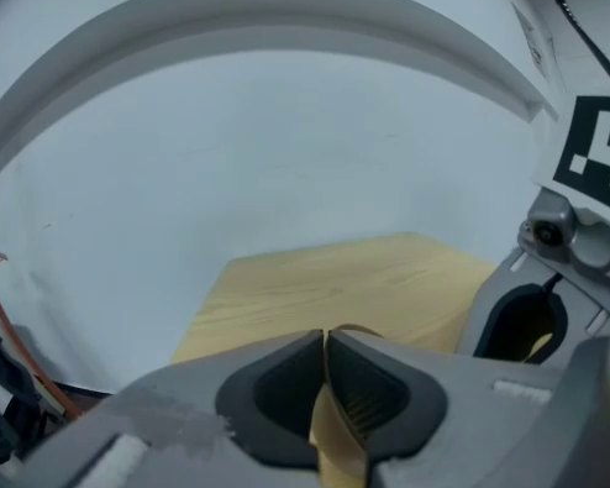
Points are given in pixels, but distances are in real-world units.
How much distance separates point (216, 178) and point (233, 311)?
1.097ft

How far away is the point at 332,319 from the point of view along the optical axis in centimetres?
25.6

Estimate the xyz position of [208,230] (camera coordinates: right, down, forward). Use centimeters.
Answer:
(-26.4, -3.5, 47.9)

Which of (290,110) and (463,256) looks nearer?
(463,256)

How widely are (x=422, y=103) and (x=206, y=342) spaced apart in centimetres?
85.7

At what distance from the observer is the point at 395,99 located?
45.3 cm

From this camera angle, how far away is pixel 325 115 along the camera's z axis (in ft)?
1.44

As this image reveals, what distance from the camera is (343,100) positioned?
434mm

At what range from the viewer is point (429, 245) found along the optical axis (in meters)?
0.46

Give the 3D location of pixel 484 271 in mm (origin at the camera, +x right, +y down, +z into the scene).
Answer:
(376, 63, 294)

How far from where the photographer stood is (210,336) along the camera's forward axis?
9.67 inches

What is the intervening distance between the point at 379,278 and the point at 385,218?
0.30m

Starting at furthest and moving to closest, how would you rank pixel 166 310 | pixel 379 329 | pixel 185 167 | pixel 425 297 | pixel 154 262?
pixel 166 310
pixel 154 262
pixel 185 167
pixel 425 297
pixel 379 329

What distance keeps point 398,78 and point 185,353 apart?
852 mm

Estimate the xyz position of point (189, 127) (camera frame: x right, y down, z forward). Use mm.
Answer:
(-299, -290, 387)

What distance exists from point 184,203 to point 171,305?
0.33m

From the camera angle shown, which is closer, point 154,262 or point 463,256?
point 463,256

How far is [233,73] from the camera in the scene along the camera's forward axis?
36.1 centimetres

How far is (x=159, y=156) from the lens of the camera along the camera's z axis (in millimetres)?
393

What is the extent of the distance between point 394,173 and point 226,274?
1.858ft

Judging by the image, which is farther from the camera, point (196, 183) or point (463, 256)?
point (196, 183)

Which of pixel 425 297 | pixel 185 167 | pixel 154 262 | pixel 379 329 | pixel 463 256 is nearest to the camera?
pixel 379 329

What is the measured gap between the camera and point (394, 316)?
238 millimetres
